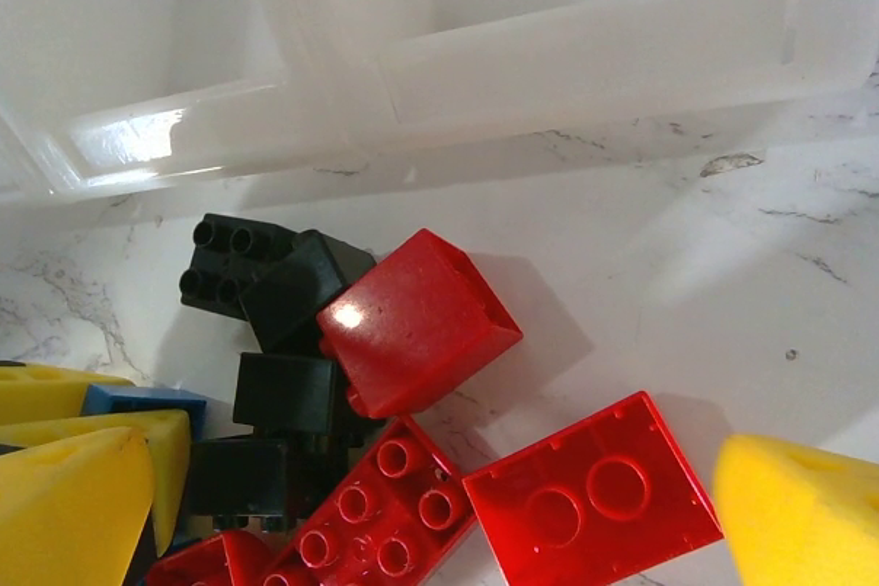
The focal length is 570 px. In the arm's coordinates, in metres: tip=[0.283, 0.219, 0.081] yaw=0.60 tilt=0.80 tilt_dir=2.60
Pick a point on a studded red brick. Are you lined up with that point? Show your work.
Studded red brick: at (386, 514)
Spot straight below the gripper: (509, 446)
Offset right in the picture ≈ -0.033 m
Offset up in the picture ≈ -0.017 m
Picture right, in the arm's axes = (cos(yaw), sin(yaw)) = (cos(0.60), sin(0.60)) = (0.825, 0.565)
Picture up, in the arm's axes = (-sin(yaw), cos(yaw)) = (-0.565, 0.825)
Move = offset right × picture right + offset up × picture up = -0.033 × (0.825, 0.565) + (-0.017) × (-0.565, 0.825) = (-0.018, -0.033) m
Target = tip + move = (0.283, 0.219) + (-0.018, -0.033) = (0.265, 0.186) m
Length of the move = √((-0.018)² + (-0.033)²) = 0.038 m
Lined up (within 0.02 m)? 0.038 ≥ 0.02, so no
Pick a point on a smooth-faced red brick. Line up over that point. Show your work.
Smooth-faced red brick: at (418, 322)
Spot straight below the gripper: (509, 446)
Offset right in the picture ≈ -0.019 m
Offset up in the picture ≈ 0.029 m
Picture right, in the arm's axes = (cos(yaw), sin(yaw)) = (cos(0.60), sin(0.60)) = (0.825, 0.565)
Picture up, in the arm's axes = (-sin(yaw), cos(yaw)) = (-0.565, 0.825)
Move = offset right × picture right + offset up × picture up = -0.019 × (0.825, 0.565) + 0.029 × (-0.565, 0.825) = (-0.032, 0.013) m
Target = tip + move = (0.283, 0.219) + (-0.032, 0.013) = (0.251, 0.232) m
Length of the move = √((-0.032)² + 0.013²) = 0.035 m
Lined up before moving (within 0.02 m)? 0.035 ≥ 0.02, so no
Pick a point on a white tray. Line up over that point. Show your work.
White tray: at (444, 77)
Spot straight below the gripper: (509, 446)
Offset right in the picture ≈ -0.009 m
Offset up in the picture ≈ 0.088 m
Picture right, in the arm's axes = (cos(yaw), sin(yaw)) = (cos(0.60), sin(0.60)) = (0.825, 0.565)
Picture up, in the arm's axes = (-sin(yaw), cos(yaw)) = (-0.565, 0.825)
Move = offset right × picture right + offset up × picture up = -0.009 × (0.825, 0.565) + 0.088 × (-0.565, 0.825) = (-0.057, 0.068) m
Target = tip + move = (0.283, 0.219) + (-0.057, 0.068) = (0.226, 0.287) m
Length of the move = √((-0.057)² + 0.068²) = 0.089 m
Lined up before moving (within 0.02 m)? 0.089 ≥ 0.02, so no
